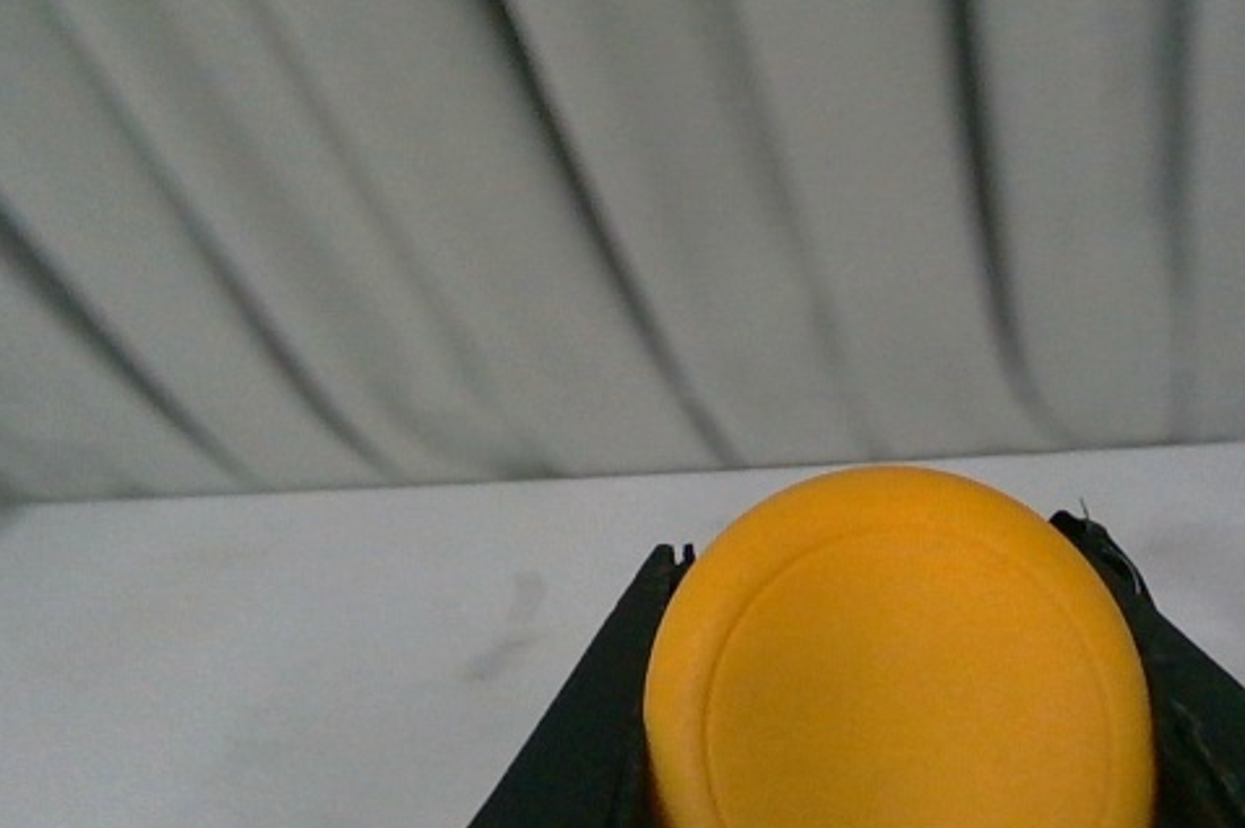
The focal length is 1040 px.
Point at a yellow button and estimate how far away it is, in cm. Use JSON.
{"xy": [897, 699], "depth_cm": 7.2}
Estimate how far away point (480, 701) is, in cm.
49.4
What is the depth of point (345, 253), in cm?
52.7
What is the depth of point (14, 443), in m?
0.750
